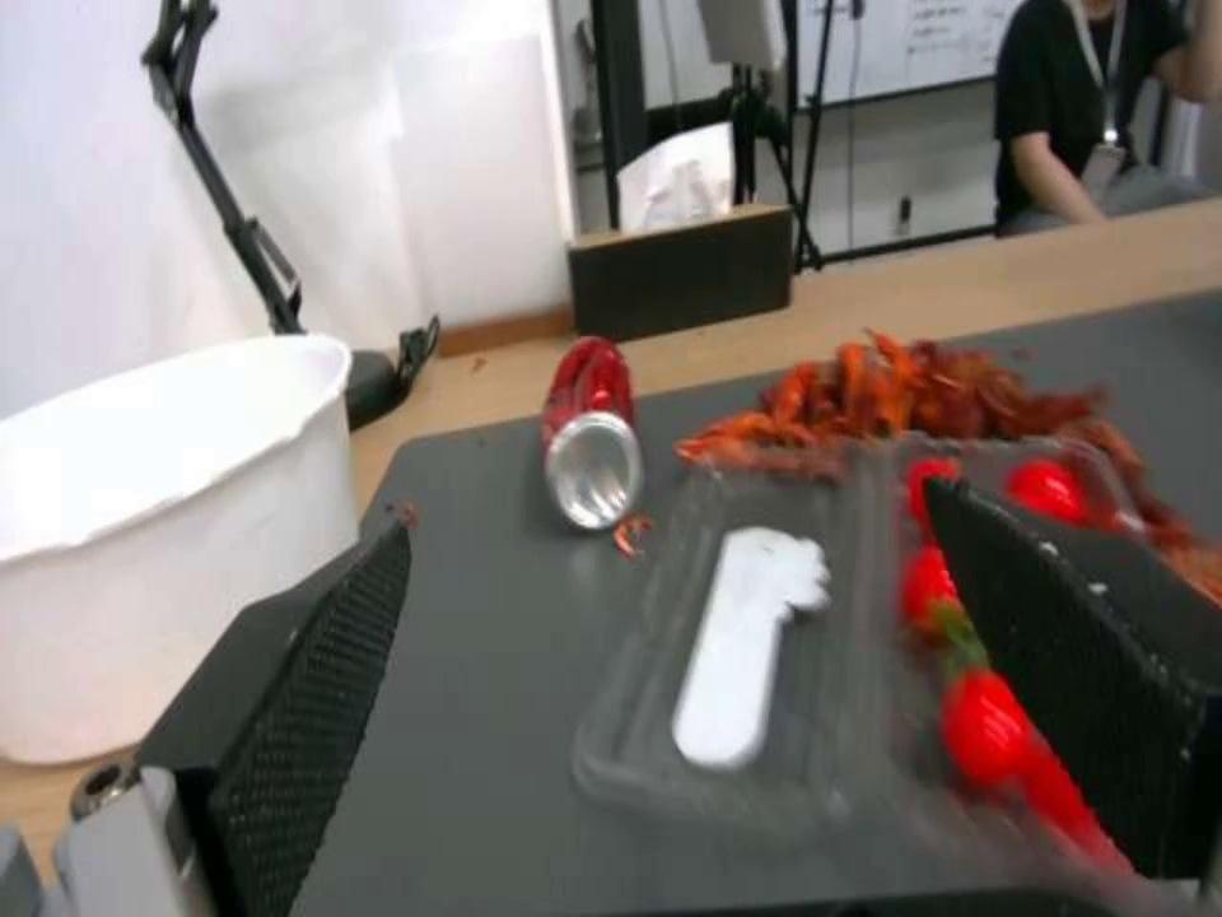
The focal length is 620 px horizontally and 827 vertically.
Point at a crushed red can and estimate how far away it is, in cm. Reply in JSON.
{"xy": [592, 450], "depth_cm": 35.0}
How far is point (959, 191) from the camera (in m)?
2.756
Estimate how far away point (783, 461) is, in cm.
37.0
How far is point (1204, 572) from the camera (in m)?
0.234
